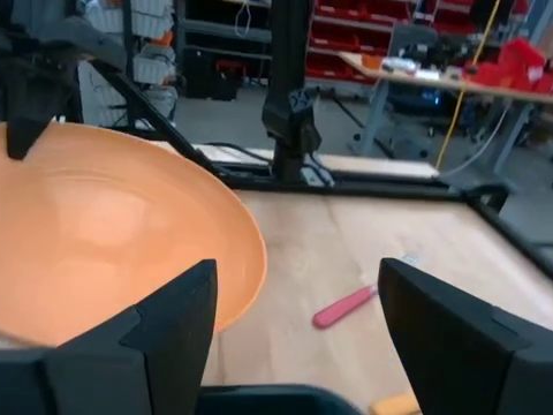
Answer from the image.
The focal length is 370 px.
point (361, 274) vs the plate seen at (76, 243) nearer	plate seen at (76, 243)
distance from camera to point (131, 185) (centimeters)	34.7
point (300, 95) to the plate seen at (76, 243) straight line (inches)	15.8
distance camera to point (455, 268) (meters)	0.549
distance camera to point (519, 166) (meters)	3.393
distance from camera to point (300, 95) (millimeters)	579
